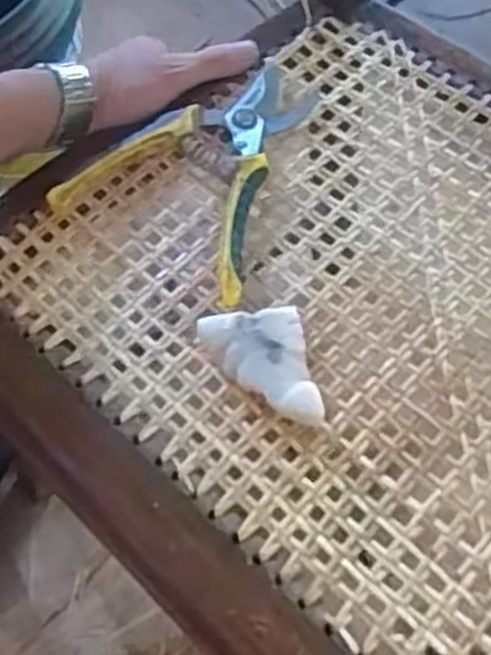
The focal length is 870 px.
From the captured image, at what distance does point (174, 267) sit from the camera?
0.533 metres

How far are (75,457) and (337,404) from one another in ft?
0.483

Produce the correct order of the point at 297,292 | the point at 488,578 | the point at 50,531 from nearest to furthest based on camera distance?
1. the point at 488,578
2. the point at 297,292
3. the point at 50,531

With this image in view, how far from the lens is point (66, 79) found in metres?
0.535

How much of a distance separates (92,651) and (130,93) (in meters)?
0.546

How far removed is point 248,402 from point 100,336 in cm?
9.6

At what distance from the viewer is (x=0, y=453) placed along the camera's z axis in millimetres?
878

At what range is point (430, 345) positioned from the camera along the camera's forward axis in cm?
51.2

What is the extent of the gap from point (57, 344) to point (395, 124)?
10.51 inches

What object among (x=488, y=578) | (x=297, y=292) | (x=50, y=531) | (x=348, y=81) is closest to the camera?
(x=488, y=578)

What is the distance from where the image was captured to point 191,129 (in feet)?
1.822

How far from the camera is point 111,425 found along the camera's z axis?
0.496 metres

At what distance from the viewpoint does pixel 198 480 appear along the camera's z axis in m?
0.485

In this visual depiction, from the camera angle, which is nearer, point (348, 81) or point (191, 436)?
point (191, 436)

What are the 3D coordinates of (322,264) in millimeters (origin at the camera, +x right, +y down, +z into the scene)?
(47, -40, 536)

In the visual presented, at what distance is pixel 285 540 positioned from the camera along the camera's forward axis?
471 millimetres

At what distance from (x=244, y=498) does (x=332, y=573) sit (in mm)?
56

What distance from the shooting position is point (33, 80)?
517 mm

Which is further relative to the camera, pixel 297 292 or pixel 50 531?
pixel 50 531

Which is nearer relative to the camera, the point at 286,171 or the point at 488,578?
the point at 488,578

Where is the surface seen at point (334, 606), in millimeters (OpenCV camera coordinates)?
(43, 133, 459)

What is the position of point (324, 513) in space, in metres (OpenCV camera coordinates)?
(0.040, 0.093, 0.476)

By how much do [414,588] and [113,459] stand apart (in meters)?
0.166
